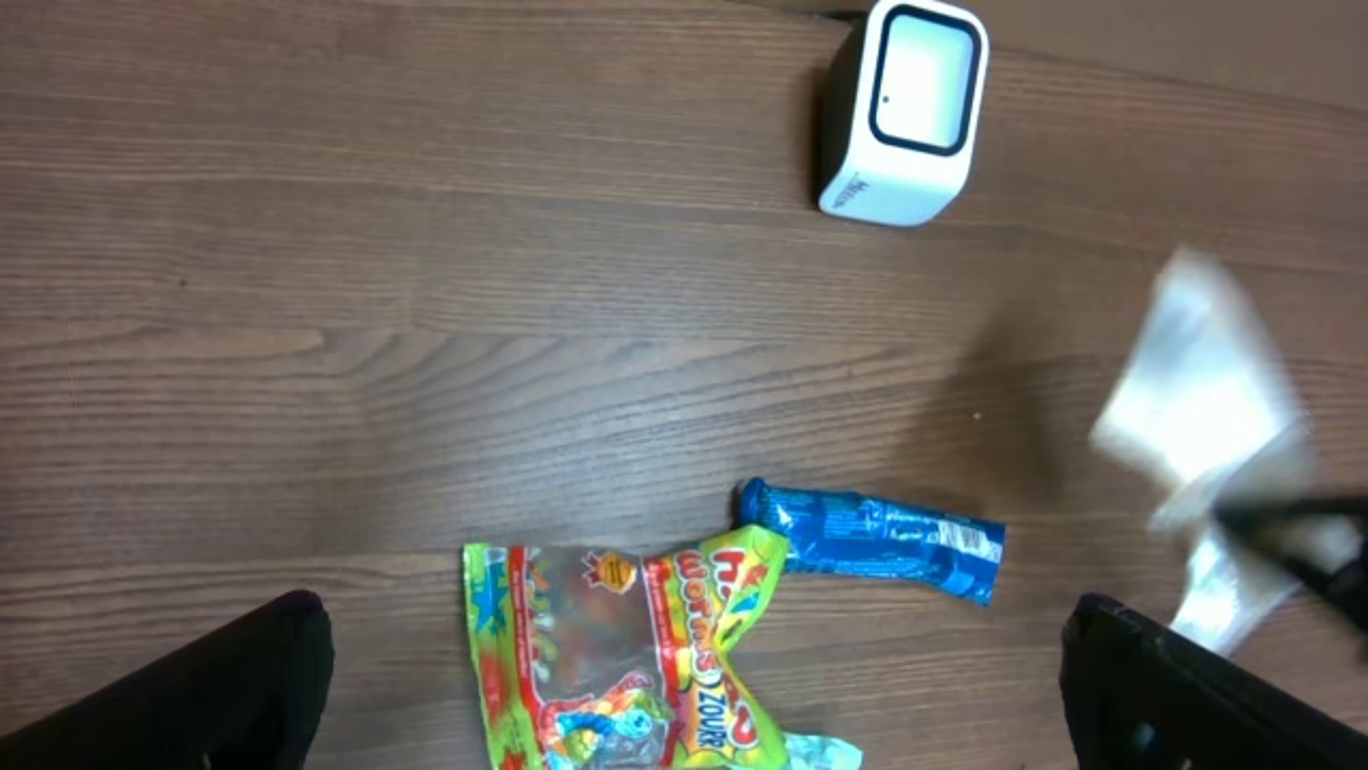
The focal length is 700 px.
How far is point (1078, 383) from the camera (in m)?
0.529
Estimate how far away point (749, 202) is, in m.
0.477
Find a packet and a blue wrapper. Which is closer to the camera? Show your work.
Packet: pixel (605, 629), depth: about 36.4 cm
Blue wrapper: pixel (858, 535), depth: about 41.9 cm
Depths: 36.4 < 41.9
Closer: packet
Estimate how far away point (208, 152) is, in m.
0.387
